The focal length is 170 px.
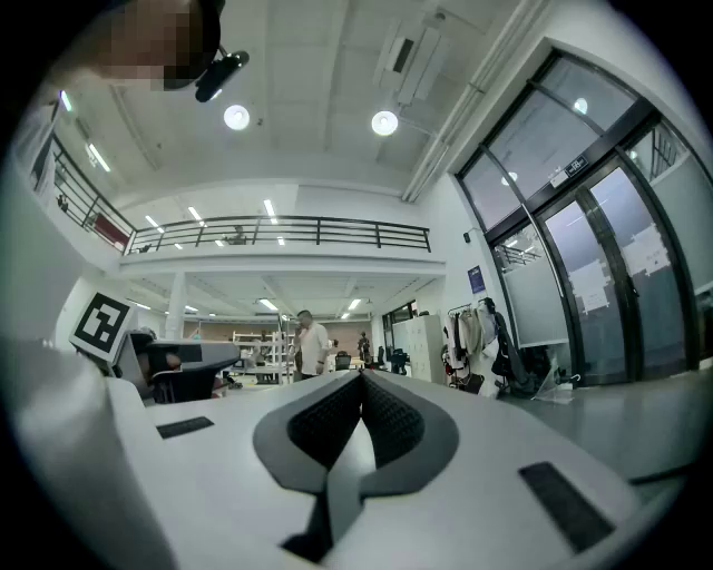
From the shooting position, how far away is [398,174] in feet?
14.204

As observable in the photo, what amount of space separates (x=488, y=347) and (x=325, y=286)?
353.4cm

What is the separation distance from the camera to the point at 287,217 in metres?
3.201

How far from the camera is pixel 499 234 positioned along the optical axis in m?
2.390

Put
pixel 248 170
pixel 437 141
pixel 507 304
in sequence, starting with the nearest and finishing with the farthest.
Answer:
pixel 507 304
pixel 437 141
pixel 248 170

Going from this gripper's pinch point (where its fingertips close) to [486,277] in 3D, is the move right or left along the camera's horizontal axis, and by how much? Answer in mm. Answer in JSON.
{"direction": "right", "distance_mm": 2146}

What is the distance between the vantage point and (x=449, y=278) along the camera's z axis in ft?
11.087

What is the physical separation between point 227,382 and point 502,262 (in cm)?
514.1

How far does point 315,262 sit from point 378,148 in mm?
3455

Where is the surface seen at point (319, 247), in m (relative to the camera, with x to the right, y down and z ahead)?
(-0.752, -0.727, 2.928)

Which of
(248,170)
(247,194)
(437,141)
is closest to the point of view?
(437,141)

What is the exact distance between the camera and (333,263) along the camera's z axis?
297.7 cm

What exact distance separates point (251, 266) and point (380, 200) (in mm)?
3497

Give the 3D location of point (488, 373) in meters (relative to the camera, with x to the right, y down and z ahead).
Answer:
(1.912, 1.284, 2.013)

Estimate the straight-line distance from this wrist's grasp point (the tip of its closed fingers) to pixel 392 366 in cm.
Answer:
463.6

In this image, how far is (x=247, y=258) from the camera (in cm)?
262.5

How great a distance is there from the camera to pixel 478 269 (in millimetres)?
2655

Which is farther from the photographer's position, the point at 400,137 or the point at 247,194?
the point at 247,194

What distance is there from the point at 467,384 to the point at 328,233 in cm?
362.7

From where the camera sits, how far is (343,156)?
3.783 meters

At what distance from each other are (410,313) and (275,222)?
15.473 ft

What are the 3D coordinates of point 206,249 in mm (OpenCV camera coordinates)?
(-2802, -695, 2387)

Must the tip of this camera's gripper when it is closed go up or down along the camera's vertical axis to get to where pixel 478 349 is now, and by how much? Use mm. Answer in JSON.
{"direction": "down", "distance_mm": 859}

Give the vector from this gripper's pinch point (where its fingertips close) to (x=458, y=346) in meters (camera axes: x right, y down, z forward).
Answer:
(1.651, 0.939, 2.428)

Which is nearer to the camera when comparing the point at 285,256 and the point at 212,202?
the point at 285,256

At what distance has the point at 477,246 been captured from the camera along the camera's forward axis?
2.663 meters

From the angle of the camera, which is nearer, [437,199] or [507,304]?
[507,304]
